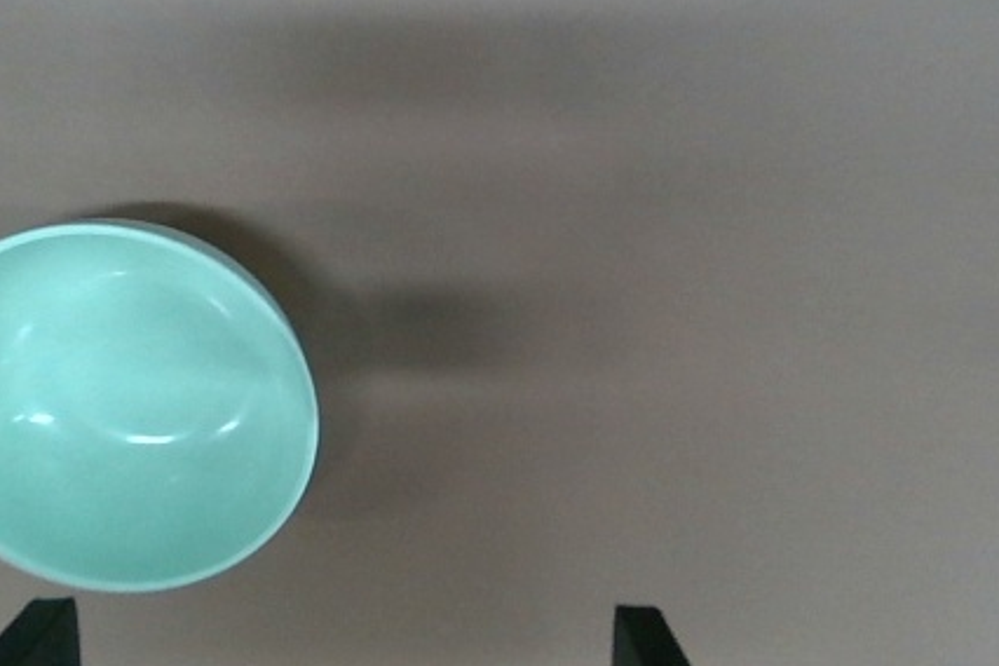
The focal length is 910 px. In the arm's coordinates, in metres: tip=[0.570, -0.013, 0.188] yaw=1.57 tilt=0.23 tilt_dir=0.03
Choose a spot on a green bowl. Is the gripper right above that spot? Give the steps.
Green bowl: pixel (104, 411)
Spot straight below the gripper: (376, 287)
Offset right in the picture ≈ -0.104 m
Offset up in the picture ≈ -0.045 m
Picture right, in the arm's axes = (cos(yaw), sin(yaw)) = (cos(1.57), sin(1.57)) = (0.001, 1.000)
Picture up, in the arm's axes = (-sin(yaw), cos(yaw)) = (-1.000, 0.001)
Move = offset right · picture right + offset up · picture up = -0.104 · (0.001, 1.000) + (-0.045) · (-1.000, 0.001) = (0.045, -0.104) m
New position = tip + move = (0.570, -0.013) + (0.045, -0.104) = (0.615, -0.117) m
Length of the move = √(0.045² + (-0.104)²) = 0.113 m
Lined up (within 0.02 m)? 0.113 ≥ 0.02, so no
